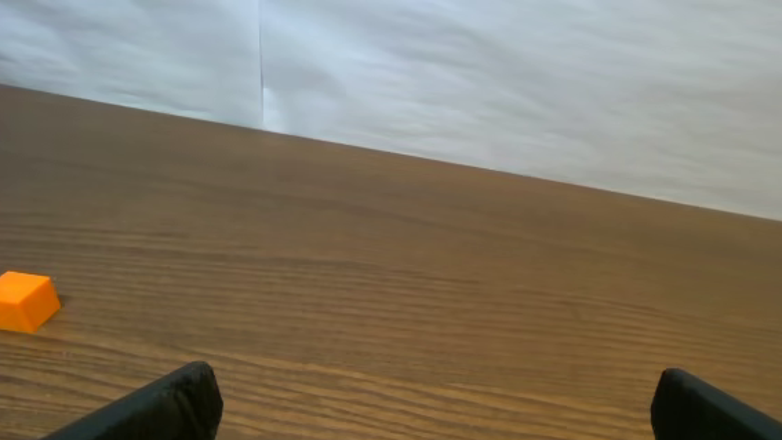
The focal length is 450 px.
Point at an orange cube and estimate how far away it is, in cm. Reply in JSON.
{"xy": [25, 295], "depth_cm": 27.5}
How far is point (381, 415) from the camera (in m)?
0.28
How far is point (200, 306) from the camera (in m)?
0.33
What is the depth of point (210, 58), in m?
0.56
